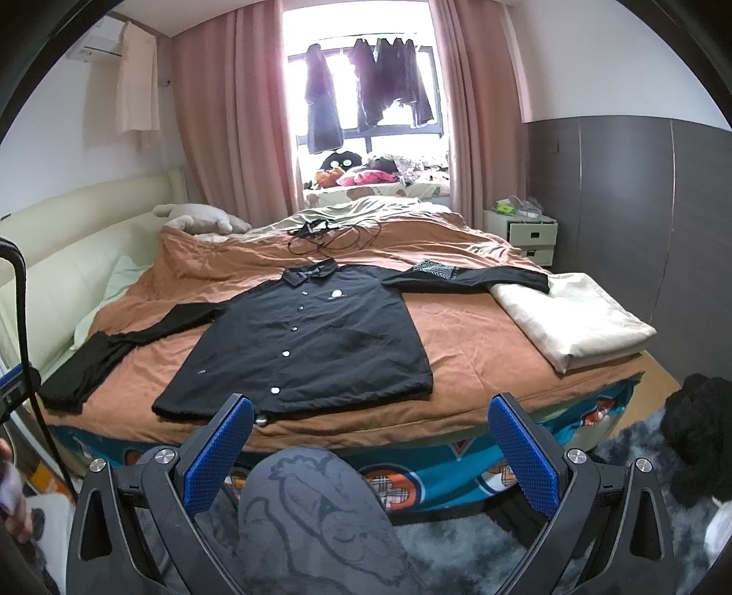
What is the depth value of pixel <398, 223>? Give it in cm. approximately 113.7 cm
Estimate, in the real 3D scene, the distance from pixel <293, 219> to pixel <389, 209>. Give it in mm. approximately 561 mm
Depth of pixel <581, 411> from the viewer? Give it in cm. approximately 44.4 cm
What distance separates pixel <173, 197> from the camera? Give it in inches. approximately 61.5 in
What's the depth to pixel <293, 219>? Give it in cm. approximately 154.6 cm
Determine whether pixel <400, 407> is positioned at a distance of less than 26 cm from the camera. no
